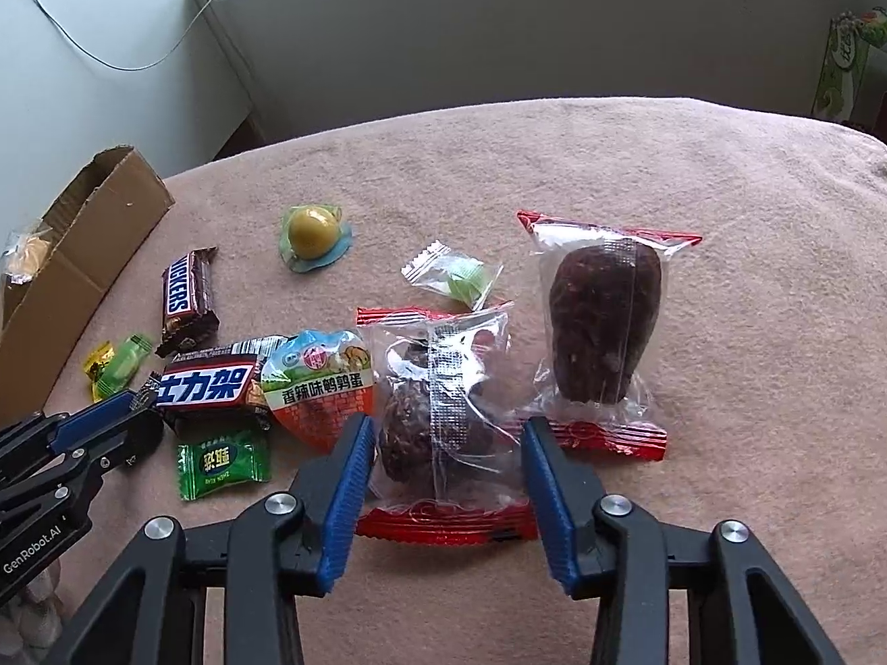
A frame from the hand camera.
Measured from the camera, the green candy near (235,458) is 14.1 cm away.
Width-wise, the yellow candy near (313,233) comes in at 2.5 cm.
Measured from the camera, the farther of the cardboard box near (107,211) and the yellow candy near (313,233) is the cardboard box.
